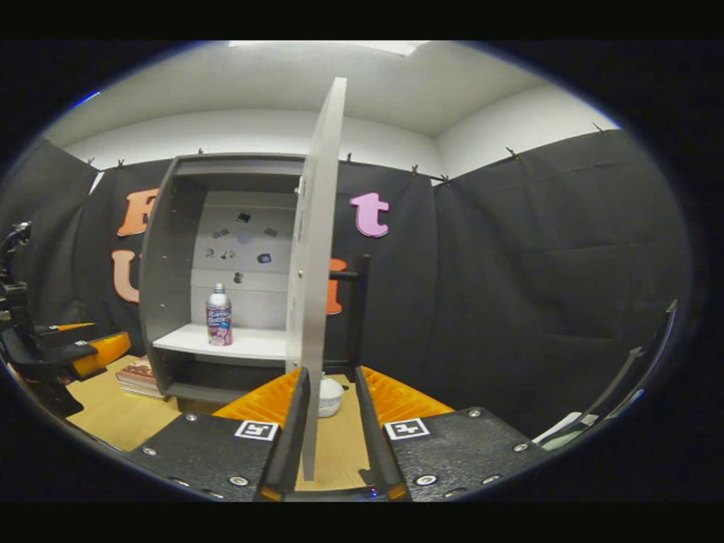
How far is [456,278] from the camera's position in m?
1.182

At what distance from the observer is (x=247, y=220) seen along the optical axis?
79.6cm

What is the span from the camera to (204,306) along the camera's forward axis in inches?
28.67

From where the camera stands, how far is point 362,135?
1.788 meters

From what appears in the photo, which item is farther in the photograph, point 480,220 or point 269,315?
point 480,220

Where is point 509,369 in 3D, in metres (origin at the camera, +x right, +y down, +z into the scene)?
(0.655, 0.464, 0.812)

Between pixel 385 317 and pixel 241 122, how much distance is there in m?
1.808

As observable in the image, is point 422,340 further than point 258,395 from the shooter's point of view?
Yes

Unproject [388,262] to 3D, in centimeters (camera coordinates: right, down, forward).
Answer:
(13.3, -5.0, 121.1)

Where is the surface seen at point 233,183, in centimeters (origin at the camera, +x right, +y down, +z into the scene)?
(-40.7, -33.2, 65.2)

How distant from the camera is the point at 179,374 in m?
0.571

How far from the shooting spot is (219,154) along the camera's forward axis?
51.7 centimetres

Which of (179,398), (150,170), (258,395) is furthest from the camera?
(150,170)

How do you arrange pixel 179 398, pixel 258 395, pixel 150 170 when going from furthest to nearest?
pixel 150 170, pixel 179 398, pixel 258 395

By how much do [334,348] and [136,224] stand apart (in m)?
1.239

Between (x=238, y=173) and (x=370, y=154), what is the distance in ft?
5.047

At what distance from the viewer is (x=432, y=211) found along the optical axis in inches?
52.49

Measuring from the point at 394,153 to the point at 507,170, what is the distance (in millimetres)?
1218

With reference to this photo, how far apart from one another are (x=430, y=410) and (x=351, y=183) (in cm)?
134.1

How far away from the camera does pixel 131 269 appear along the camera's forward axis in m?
0.759

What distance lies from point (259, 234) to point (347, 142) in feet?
4.714

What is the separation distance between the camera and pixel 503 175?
953mm
